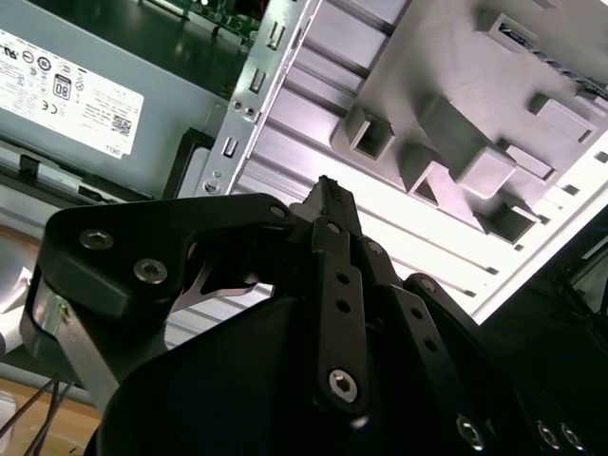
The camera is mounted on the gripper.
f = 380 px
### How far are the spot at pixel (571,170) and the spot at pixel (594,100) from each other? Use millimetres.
85 mm

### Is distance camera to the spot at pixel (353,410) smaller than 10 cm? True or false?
True

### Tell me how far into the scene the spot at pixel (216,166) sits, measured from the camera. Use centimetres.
20.5 cm

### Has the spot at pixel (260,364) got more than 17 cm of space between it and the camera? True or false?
False

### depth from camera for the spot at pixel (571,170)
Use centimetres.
37.0 cm

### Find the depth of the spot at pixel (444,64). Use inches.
12.6 in

